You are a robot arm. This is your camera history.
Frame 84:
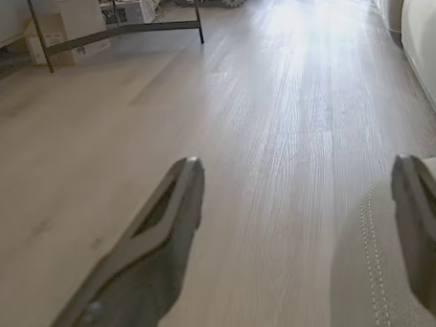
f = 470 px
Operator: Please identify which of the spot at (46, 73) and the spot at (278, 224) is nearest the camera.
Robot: the spot at (278, 224)
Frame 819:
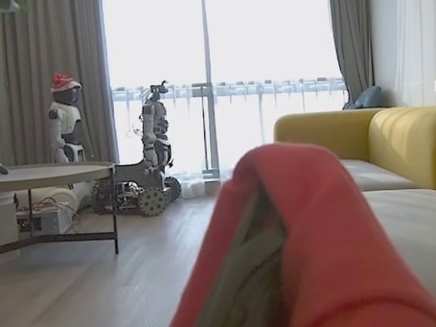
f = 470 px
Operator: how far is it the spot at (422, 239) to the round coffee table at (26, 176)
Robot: 1.92 meters
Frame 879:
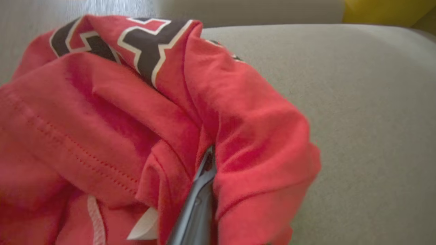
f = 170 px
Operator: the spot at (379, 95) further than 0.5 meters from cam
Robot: no
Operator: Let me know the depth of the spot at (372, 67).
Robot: 0.31 meters
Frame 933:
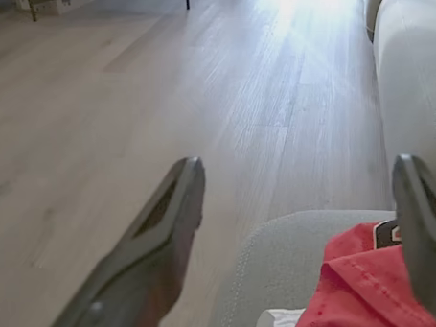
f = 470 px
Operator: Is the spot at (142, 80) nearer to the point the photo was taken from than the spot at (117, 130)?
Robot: no
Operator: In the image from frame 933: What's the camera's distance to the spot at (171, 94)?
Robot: 1.59 meters
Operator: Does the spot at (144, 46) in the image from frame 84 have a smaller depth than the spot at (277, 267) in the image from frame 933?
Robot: no
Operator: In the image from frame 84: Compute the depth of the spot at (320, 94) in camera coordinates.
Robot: 1.51 meters
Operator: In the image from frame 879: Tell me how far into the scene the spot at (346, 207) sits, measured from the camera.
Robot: 0.18 meters
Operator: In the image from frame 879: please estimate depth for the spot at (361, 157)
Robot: 0.22 meters
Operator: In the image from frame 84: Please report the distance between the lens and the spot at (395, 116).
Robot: 1.27 meters
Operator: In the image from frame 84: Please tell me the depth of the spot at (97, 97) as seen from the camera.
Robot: 1.88 meters
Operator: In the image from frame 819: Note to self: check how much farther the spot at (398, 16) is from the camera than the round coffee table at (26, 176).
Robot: 0.72 meters
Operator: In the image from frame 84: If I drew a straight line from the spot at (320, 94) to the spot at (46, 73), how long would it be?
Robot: 1.36 meters
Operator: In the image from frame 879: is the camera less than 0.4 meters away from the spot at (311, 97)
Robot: yes
